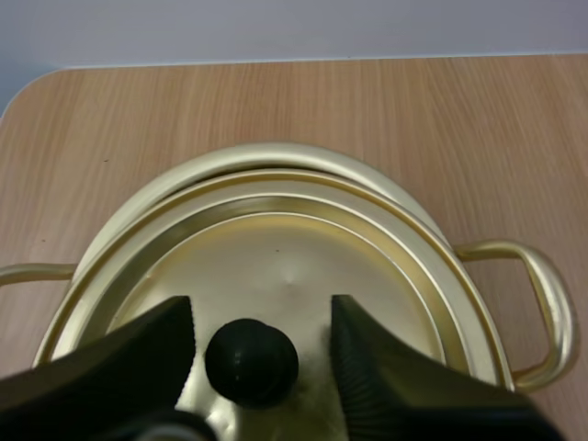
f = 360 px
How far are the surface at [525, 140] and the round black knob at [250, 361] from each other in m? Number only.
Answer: 0.234
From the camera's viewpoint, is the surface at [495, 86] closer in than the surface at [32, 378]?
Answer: No
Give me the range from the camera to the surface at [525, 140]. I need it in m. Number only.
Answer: 0.237
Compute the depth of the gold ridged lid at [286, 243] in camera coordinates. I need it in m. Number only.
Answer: 0.137
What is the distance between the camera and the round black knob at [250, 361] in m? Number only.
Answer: 0.097
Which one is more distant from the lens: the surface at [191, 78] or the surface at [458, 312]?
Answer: surface at [191, 78]
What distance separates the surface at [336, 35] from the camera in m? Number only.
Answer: 0.250
